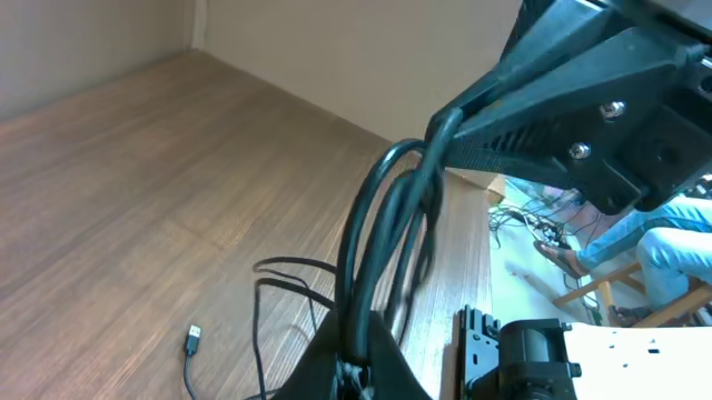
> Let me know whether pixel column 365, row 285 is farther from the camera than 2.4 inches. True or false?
true
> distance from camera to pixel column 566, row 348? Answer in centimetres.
34.2
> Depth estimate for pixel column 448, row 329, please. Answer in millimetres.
529
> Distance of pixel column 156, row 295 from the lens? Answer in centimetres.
41.5
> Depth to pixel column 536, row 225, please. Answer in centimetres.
244.4
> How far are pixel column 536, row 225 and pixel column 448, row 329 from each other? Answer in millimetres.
2205
